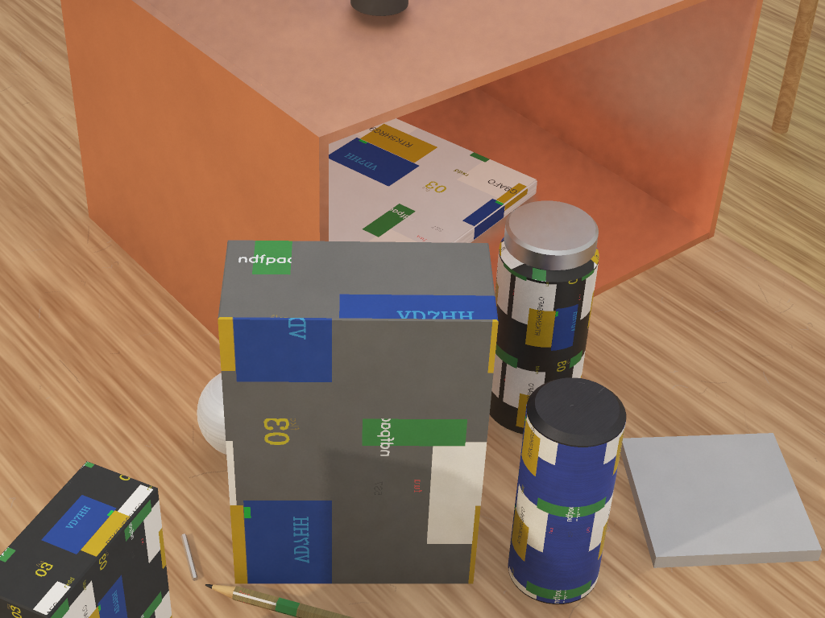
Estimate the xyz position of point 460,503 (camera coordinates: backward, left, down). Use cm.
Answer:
(-77.2, -2.6, 10.7)

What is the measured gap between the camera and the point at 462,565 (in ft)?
2.64

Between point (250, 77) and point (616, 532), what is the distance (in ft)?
1.15

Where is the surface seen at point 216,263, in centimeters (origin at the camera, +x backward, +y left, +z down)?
(-93.5, 13.1, -3.0)

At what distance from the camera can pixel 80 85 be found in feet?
3.30

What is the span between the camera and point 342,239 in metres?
1.05

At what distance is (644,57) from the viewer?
1.08 meters

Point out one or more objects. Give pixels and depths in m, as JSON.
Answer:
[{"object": "box", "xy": [356, 408], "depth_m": 0.725}, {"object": "tile", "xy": [717, 500], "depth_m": 0.862}]

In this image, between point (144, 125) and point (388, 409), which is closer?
point (388, 409)

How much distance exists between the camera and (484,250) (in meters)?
0.74

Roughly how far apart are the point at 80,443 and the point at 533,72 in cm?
51.8

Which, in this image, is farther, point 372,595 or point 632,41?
point 632,41

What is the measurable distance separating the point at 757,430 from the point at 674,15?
319mm

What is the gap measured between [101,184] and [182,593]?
366mm

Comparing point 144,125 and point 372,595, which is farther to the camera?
point 144,125

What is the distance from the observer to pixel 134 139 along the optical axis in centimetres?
96.5

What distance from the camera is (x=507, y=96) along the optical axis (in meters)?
1.23

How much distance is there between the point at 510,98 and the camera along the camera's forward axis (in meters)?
1.23
